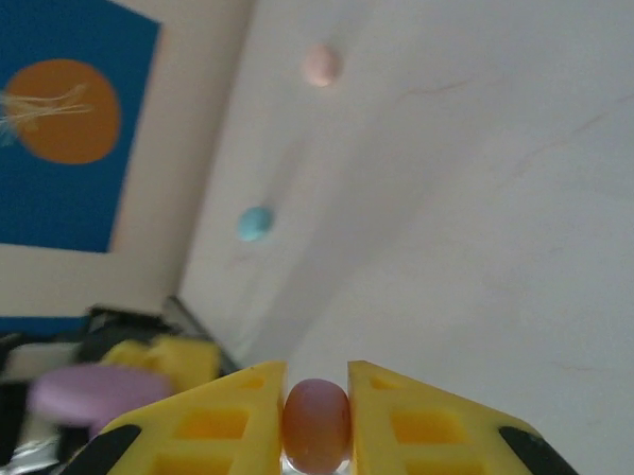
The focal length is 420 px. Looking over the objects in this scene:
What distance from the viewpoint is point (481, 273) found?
0.35 meters

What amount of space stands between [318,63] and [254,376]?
508 mm

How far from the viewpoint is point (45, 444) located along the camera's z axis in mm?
210

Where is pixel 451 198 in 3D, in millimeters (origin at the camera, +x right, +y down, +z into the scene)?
(125, -36, 386)

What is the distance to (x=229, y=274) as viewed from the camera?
2.178 feet

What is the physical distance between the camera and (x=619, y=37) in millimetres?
299

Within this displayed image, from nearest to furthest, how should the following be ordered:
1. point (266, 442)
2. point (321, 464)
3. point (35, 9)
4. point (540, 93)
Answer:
1. point (266, 442)
2. point (321, 464)
3. point (540, 93)
4. point (35, 9)

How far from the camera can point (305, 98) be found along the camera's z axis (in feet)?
1.88

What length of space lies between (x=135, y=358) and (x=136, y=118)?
610 millimetres

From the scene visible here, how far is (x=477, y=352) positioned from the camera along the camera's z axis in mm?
349

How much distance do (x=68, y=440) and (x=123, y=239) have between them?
1.936ft

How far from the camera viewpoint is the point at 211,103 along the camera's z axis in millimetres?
779

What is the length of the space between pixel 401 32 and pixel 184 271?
575 millimetres

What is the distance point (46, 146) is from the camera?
2.098 ft

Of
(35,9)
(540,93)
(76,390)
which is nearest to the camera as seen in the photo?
(76,390)

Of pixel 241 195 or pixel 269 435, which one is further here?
pixel 241 195

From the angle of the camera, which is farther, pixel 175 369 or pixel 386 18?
pixel 386 18

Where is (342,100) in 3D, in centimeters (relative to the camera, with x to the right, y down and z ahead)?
(3.2, -17.2, 51.6)

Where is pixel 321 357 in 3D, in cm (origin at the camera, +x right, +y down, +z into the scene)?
(0.5, 14.0, 48.6)

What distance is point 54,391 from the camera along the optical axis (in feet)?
0.54

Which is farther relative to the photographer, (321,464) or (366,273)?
(366,273)

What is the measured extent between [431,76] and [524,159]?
138mm

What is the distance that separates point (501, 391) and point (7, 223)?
71.6cm
